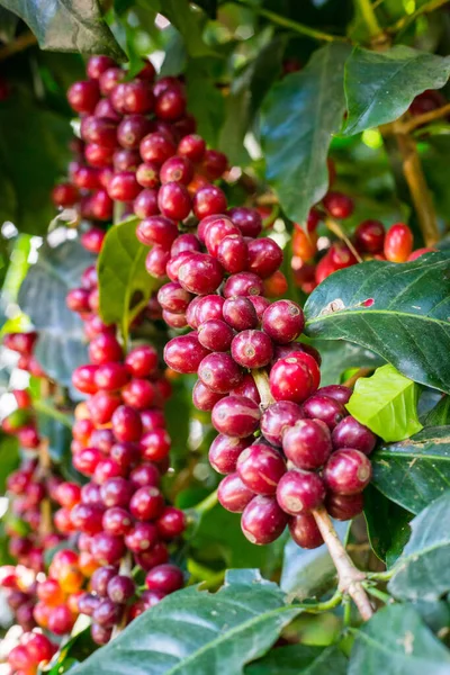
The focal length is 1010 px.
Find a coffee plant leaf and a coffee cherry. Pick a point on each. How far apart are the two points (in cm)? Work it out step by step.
Coffee plant leaf: at (304, 131), depth ≈ 43.4 cm
Coffee cherry: at (263, 520), depth ≈ 30.1 cm
Difference across the image ≈ 14.5 cm
Depth difference = 43.4 - 30.1 = 13.3 cm
Distance = √(difference across the image² + depth difference²) = √(14.5² + 13.3²) = 19.7 cm
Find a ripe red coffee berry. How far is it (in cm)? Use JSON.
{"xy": [307, 443], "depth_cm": 29.2}
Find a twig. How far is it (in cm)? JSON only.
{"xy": [417, 185], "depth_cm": 47.4}
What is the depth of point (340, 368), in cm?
39.8
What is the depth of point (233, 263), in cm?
34.5
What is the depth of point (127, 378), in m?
0.431
